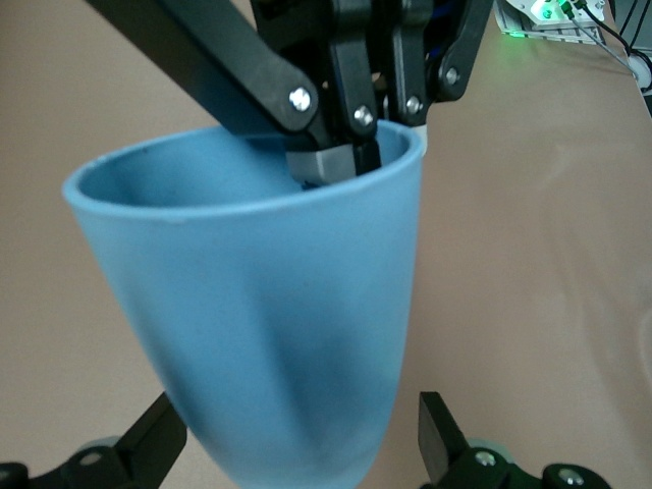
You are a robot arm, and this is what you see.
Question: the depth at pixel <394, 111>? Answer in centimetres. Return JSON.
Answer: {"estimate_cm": 11.1}

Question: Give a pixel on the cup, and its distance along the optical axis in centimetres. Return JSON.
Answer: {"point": [275, 325], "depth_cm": 8.0}

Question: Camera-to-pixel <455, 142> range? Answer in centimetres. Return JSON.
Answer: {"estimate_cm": 61.6}

